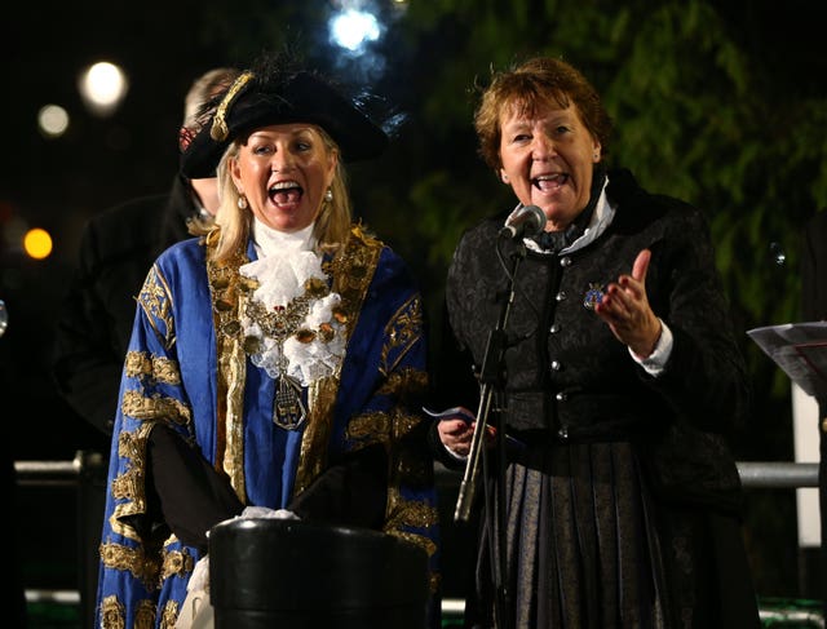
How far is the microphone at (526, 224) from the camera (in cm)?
689.2
